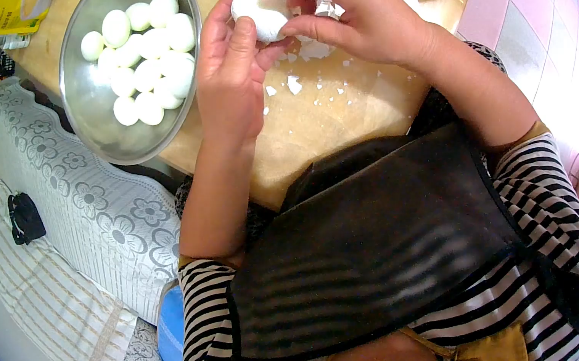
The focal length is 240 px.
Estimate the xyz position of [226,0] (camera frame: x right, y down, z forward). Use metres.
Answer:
(-0.056, -0.154, 0.155)

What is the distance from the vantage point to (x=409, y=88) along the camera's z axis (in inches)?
11.07

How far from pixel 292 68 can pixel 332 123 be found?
0.302ft

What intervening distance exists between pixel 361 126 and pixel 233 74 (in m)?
0.203

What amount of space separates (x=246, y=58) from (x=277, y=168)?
195mm

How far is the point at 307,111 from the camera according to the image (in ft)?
1.004

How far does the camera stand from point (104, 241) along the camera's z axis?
1.740 ft

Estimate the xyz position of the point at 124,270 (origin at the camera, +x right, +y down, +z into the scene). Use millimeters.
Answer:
(-530, 309, 584)

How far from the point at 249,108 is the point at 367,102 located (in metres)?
0.175

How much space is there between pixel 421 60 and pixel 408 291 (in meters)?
0.189

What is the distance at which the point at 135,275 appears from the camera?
22.56 inches

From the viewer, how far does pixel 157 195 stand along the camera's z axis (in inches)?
26.11

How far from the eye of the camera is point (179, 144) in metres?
0.341

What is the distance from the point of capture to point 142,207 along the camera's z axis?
1.979 ft

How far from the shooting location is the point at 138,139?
0.279 meters

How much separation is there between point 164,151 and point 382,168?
319 mm

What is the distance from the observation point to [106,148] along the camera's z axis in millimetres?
250

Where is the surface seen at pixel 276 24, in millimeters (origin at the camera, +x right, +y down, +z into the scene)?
(-12, -128, 163)
